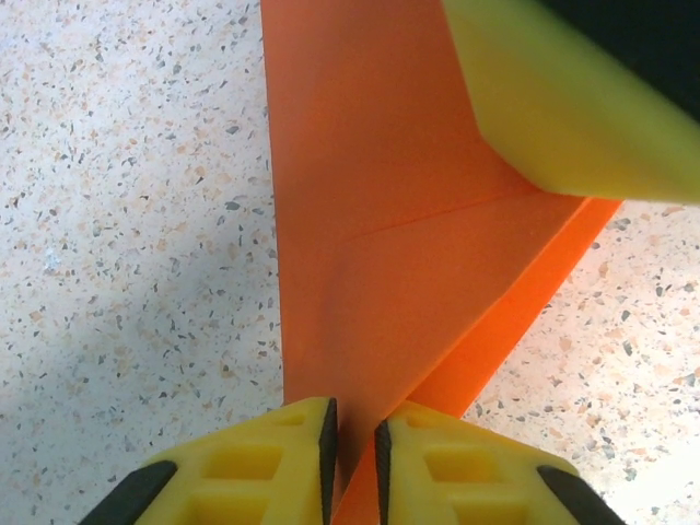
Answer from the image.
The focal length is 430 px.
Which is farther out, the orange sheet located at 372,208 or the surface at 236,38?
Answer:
The surface at 236,38.
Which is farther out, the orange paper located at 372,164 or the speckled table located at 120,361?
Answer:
The speckled table.
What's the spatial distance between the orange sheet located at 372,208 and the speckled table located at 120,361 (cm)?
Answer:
Approx. 9.8 centimeters.
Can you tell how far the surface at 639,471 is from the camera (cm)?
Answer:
Approx. 10.1 centimeters.
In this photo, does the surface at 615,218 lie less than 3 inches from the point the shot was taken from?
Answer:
No.
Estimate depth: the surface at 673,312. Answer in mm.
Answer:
Approx. 104 millimeters.
